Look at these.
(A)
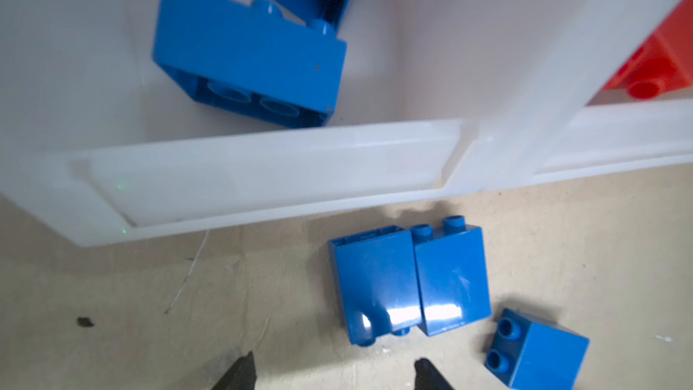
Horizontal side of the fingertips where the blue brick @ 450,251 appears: right
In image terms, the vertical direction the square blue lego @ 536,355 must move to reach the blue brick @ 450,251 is up.
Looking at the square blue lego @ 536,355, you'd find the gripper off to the left in this shot.
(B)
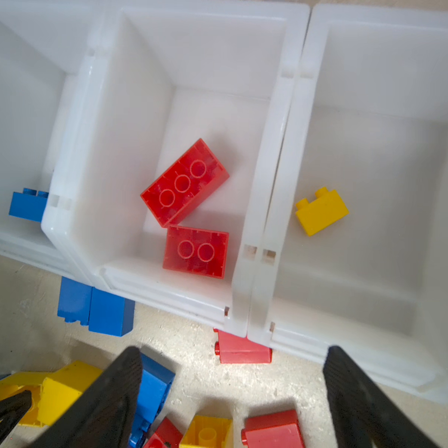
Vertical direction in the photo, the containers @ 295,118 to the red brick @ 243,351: down.
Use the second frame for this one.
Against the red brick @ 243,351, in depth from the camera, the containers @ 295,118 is closer.
